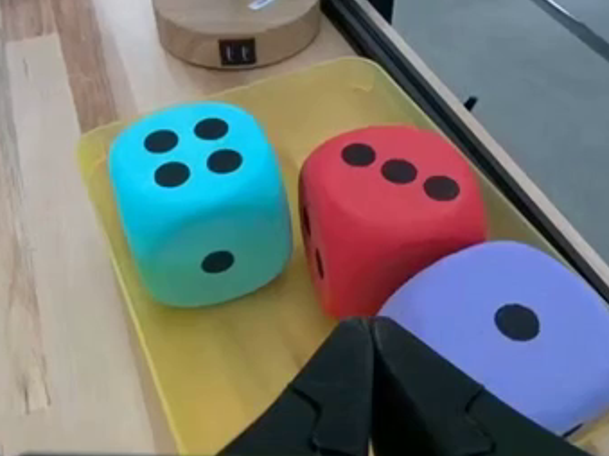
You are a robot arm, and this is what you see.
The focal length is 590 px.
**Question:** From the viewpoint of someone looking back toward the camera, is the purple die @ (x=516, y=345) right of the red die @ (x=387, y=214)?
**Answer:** no

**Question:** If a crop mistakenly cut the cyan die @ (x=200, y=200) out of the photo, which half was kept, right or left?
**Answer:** right

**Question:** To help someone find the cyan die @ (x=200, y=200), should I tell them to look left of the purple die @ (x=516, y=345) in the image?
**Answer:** yes

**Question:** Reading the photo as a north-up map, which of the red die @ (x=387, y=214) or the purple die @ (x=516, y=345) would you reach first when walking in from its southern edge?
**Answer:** the purple die

